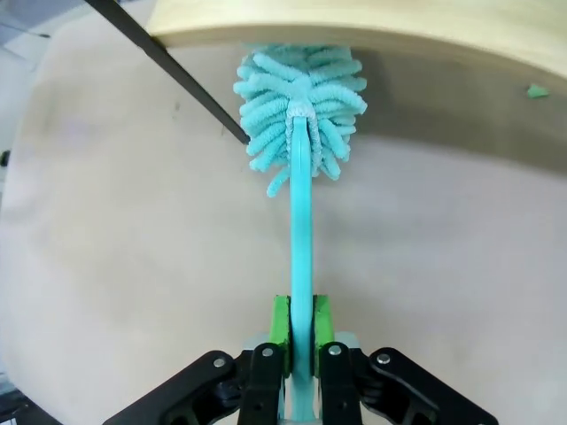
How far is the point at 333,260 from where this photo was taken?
9.96 inches

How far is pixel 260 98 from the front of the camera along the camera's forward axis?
0.143m

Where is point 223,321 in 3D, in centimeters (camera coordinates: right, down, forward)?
(-5.2, 8.9, 26.8)

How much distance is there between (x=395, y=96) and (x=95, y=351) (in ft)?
1.335

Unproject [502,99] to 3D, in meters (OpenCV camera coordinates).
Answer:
(0.204, -0.112, 0.231)

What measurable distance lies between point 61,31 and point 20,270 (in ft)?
1.251

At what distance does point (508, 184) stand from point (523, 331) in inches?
5.14

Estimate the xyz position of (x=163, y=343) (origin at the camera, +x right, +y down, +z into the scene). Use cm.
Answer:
(-11.6, 11.9, 27.9)

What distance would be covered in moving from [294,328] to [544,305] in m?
0.246

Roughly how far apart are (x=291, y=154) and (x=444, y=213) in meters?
0.164

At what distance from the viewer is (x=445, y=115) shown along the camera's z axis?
0.797 ft

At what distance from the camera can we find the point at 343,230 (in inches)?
9.98

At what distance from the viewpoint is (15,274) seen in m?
0.339

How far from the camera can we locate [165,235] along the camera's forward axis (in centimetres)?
28.6

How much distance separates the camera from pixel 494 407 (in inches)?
8.26

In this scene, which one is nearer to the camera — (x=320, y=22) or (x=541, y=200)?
(x=320, y=22)

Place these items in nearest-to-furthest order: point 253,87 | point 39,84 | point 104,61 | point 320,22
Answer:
point 320,22 < point 253,87 < point 104,61 < point 39,84

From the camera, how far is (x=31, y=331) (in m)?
0.326

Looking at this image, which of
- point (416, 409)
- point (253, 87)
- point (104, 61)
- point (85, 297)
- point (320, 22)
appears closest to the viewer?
point (416, 409)

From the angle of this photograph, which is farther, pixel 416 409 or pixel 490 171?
pixel 490 171

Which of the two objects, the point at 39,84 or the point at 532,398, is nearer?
the point at 532,398

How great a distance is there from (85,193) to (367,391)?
0.345 m

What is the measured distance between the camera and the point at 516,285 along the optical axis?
218mm
